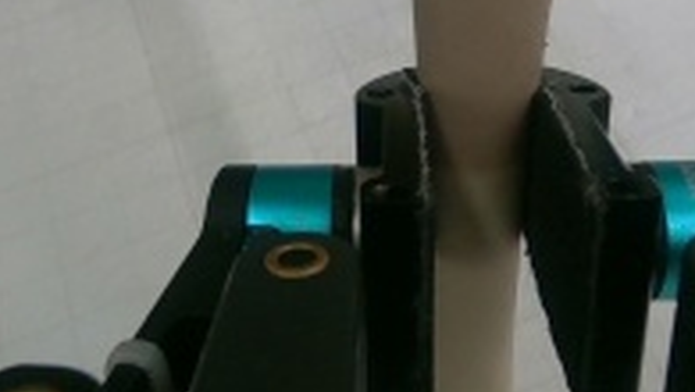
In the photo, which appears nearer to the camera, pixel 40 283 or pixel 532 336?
pixel 532 336

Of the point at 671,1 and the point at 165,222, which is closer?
the point at 165,222

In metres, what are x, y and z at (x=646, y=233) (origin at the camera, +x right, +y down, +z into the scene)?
(0.029, 0.004, 0.075)

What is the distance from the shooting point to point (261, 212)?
8.5 centimetres

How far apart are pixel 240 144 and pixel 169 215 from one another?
0.04 meters

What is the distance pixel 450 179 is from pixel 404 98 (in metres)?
0.02

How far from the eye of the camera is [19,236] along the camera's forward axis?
0.28 meters

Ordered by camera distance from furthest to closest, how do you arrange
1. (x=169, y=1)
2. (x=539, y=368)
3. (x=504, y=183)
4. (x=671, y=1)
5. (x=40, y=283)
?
1. (x=169, y=1)
2. (x=671, y=1)
3. (x=40, y=283)
4. (x=539, y=368)
5. (x=504, y=183)

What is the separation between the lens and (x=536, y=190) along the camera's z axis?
99mm

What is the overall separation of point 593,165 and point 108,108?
0.837ft

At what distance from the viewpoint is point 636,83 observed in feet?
0.94

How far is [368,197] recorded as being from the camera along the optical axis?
0.08 metres

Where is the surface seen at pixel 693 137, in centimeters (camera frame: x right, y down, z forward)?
(12.6, -2.1, 27.5)

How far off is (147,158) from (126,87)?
0.116ft

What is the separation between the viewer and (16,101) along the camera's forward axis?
309 millimetres

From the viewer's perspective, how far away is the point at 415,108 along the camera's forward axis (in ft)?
0.30

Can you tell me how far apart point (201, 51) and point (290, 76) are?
3.9 centimetres

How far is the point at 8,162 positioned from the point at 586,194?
26.6 cm

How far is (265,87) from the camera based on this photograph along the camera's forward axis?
0.989 ft

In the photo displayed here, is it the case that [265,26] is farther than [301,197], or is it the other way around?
[265,26]

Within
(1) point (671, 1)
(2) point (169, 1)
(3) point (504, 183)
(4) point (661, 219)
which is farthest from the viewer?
(2) point (169, 1)

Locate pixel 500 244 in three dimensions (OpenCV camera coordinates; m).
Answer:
(0.023, 0.007, 0.118)

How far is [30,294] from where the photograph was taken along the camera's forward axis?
0.892ft
